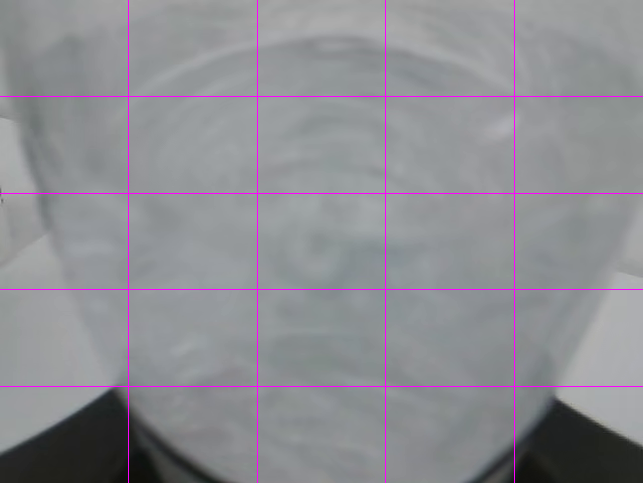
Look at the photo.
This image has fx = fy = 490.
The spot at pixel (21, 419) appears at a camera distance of 0.30m.
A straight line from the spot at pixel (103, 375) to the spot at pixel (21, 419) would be 0.05m long.
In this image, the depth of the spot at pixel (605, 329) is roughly 0.36m.
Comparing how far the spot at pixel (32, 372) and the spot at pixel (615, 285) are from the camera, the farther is the spot at pixel (615, 285).
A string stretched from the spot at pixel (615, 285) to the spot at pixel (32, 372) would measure 0.43m.
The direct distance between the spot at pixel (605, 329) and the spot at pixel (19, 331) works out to 0.42m.
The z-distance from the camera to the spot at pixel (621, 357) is 0.34m.
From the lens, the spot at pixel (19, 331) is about 0.35m away.
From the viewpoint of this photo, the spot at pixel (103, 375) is 0.32m away.
